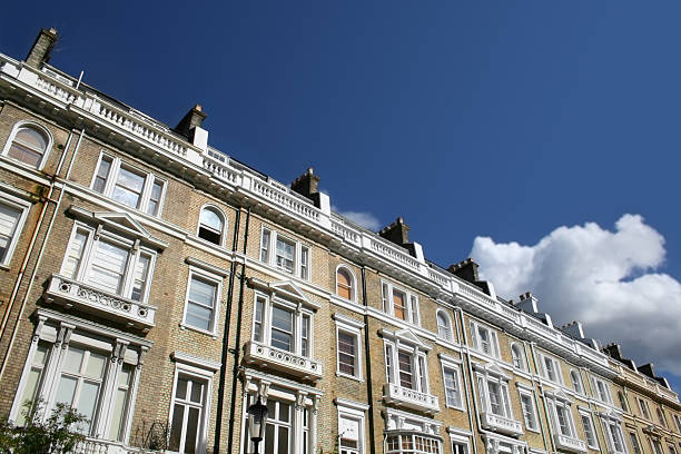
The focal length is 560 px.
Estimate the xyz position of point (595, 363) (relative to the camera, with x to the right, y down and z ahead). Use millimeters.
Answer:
(18703, 9983, 41188)

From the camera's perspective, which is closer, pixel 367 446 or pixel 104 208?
pixel 104 208

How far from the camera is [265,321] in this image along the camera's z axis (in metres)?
21.6

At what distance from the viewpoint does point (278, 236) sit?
959 inches

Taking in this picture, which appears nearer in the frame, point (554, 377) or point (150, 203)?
point (150, 203)

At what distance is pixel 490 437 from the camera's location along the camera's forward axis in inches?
1093

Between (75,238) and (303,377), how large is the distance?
31.0 feet

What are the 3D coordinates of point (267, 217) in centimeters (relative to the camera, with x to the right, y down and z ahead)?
(-315, -41, 2431)

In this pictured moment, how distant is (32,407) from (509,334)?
2720cm

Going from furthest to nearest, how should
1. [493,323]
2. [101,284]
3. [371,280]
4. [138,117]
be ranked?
[493,323] > [371,280] > [138,117] > [101,284]

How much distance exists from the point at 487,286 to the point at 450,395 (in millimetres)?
10660

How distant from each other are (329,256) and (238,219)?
507 centimetres

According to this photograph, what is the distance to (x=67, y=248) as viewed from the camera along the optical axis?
17641 millimetres

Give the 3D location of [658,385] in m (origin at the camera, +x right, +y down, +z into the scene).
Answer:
(28.05, 14.00, 49.66)

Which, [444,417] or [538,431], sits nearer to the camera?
[444,417]

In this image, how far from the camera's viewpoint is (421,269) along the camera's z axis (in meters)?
30.6

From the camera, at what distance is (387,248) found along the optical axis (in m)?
29.5

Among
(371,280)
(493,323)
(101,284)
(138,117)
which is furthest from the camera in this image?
(493,323)

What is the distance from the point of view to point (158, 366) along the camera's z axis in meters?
17.8

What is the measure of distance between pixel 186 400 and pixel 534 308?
32.4 meters

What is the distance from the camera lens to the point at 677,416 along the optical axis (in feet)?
164

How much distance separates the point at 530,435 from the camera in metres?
30.8

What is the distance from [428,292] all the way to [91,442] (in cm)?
1909
